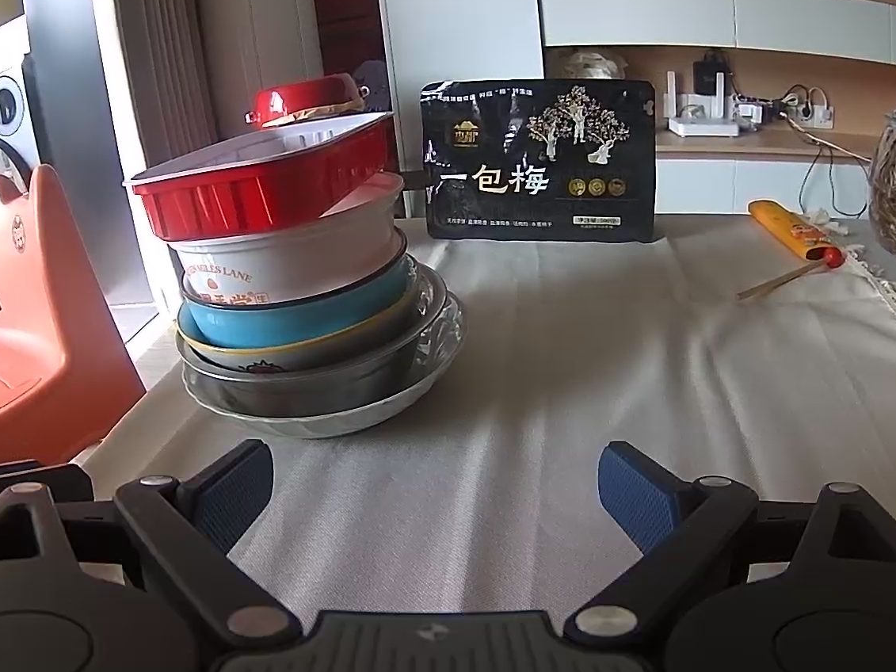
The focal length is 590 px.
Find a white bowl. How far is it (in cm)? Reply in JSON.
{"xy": [305, 261], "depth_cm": 29.2}
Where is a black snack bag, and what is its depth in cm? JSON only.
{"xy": [551, 161], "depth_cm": 57.1}
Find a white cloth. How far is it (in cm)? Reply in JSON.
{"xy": [463, 505], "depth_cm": 28.5}
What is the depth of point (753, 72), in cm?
172.1
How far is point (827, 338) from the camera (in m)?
0.37
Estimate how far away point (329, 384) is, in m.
0.31
